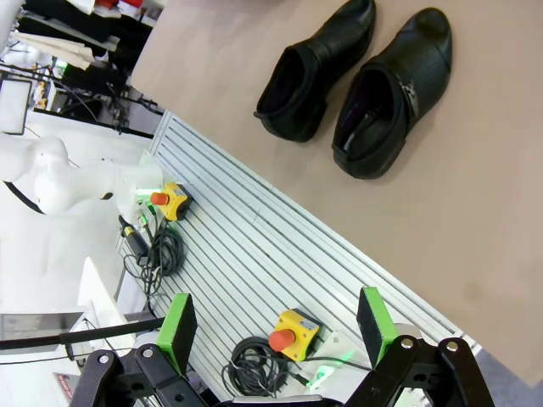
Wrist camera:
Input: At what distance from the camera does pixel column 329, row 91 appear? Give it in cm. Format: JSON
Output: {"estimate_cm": 45.0}
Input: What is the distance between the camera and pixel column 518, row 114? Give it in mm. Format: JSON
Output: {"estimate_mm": 286}
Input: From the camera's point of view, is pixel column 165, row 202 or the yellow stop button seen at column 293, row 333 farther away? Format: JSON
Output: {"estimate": "pixel column 165, row 202"}
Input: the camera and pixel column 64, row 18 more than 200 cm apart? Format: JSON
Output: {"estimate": false}
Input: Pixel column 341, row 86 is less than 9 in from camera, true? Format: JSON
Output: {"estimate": false}
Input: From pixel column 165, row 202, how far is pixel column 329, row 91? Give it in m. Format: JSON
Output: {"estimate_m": 0.533}
